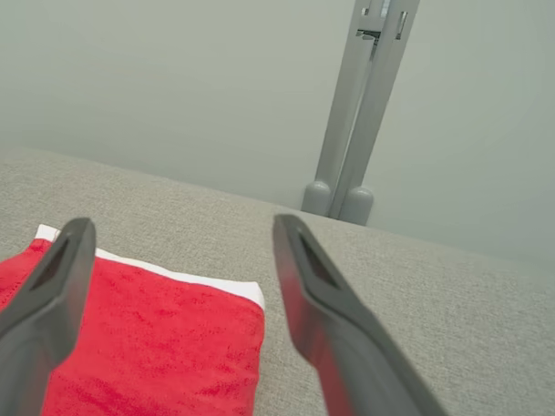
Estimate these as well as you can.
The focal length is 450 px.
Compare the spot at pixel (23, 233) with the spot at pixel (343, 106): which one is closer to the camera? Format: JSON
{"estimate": "spot at pixel (23, 233)"}

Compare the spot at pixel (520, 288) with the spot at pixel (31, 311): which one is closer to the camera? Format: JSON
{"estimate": "spot at pixel (31, 311)"}

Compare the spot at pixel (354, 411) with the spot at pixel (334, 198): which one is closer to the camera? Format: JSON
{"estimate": "spot at pixel (354, 411)"}

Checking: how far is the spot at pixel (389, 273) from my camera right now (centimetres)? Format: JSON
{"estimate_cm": 36.4}

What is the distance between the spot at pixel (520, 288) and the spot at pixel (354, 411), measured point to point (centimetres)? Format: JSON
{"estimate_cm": 35.0}

